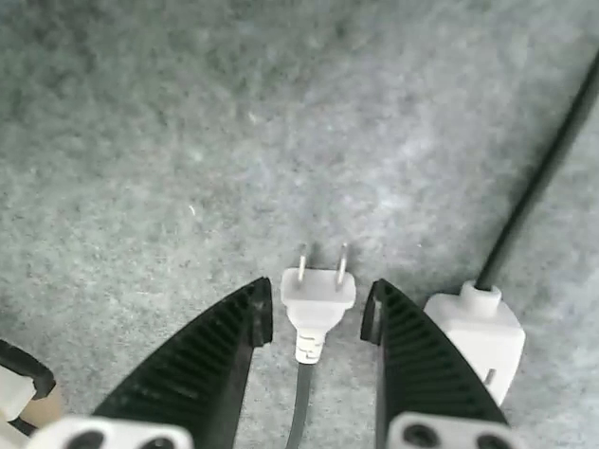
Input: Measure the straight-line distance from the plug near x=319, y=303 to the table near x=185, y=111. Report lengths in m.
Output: 0.071 m
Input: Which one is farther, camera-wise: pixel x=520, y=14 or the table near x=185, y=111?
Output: the table near x=185, y=111
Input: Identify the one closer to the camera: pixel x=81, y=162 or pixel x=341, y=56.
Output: pixel x=341, y=56
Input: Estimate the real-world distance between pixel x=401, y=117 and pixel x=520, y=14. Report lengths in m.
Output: 0.036 m
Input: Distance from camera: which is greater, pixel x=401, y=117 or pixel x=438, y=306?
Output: pixel x=438, y=306
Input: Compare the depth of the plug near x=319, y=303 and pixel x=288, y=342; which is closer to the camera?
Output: the plug near x=319, y=303
